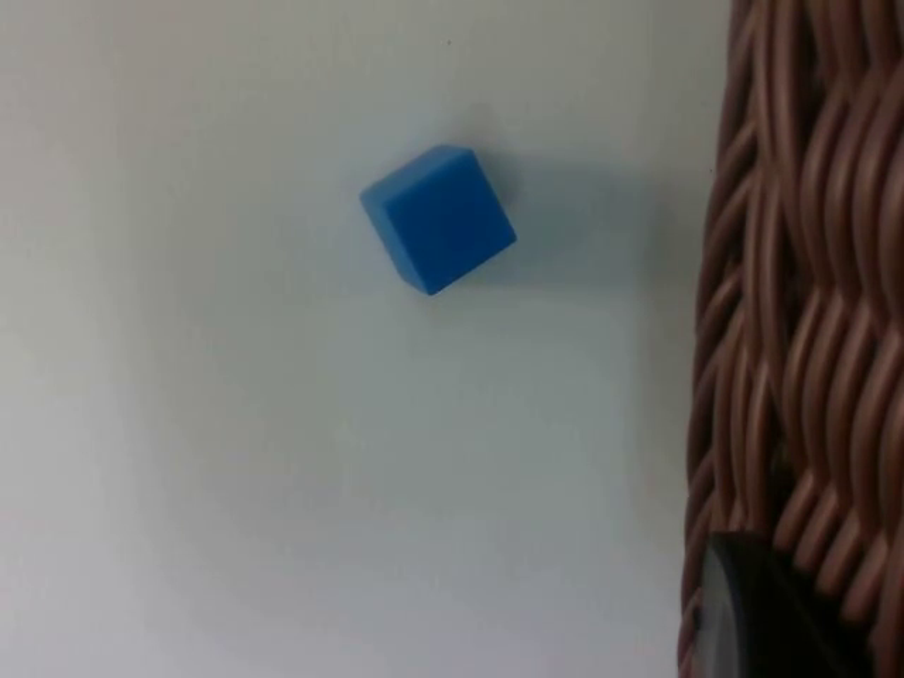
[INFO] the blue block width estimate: 3.5 cm.
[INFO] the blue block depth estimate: 23.6 cm.
